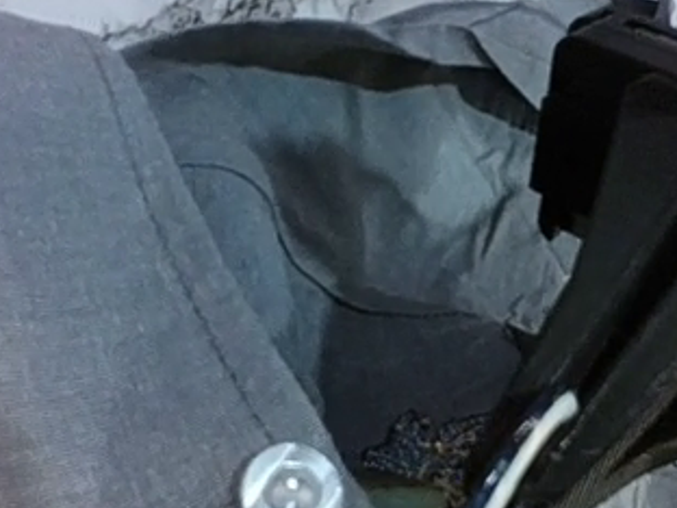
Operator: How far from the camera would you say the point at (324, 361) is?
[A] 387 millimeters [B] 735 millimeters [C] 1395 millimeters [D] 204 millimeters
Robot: [D]
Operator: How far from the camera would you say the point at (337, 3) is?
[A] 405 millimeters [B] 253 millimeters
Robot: [B]
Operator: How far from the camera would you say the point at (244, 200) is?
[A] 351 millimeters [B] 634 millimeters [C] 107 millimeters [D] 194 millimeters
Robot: [D]
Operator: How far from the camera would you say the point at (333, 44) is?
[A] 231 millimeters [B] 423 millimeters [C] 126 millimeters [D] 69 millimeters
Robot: [A]
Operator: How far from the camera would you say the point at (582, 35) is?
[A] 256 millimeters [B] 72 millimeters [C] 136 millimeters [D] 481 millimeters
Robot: [C]
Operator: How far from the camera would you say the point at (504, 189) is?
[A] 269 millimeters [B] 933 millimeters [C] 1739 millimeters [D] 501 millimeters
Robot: [A]
